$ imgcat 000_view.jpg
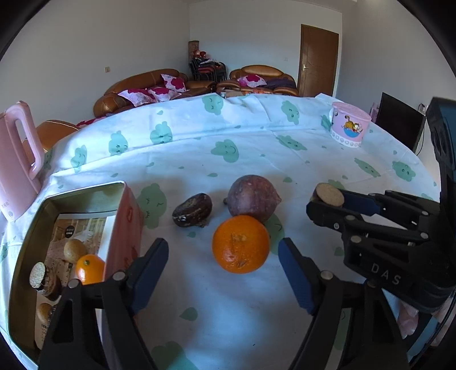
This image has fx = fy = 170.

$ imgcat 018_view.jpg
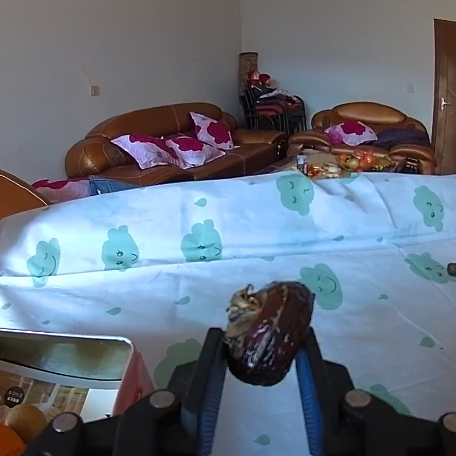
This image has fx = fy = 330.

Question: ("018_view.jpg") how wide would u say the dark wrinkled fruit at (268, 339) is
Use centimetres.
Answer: 2.7 cm

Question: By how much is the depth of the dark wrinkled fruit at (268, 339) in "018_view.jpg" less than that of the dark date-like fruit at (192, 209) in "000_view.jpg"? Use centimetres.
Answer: 5.5 cm

